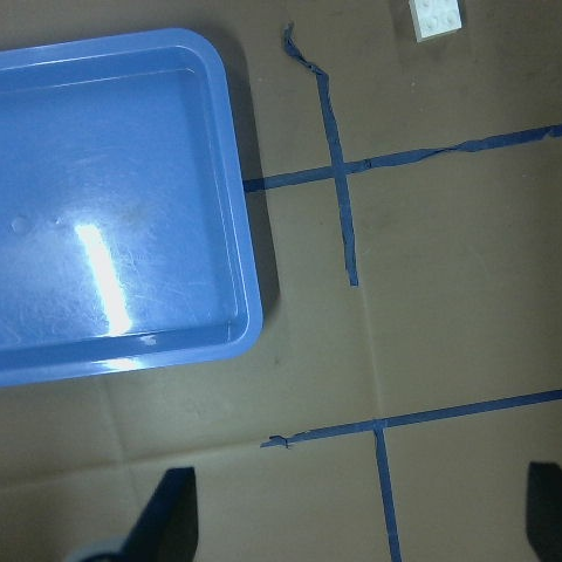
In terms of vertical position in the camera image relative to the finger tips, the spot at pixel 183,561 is further down.
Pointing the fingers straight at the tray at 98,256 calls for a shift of 20.3 cm left and 4.4 cm up.
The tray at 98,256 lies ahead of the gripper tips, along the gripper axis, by 31.8 cm.
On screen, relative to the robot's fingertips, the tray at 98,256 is higher.
